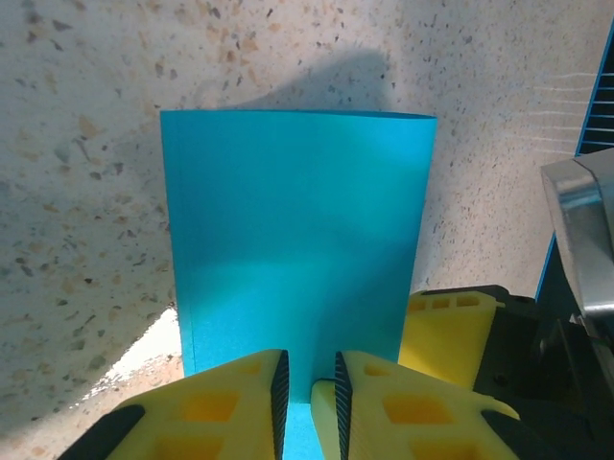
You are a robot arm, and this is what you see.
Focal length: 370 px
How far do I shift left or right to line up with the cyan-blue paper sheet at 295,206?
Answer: 0.5 centimeters to the left.
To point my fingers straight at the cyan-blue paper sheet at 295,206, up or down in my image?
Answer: Up.
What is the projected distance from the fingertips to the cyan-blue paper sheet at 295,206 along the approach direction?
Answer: 3.0 centimeters.
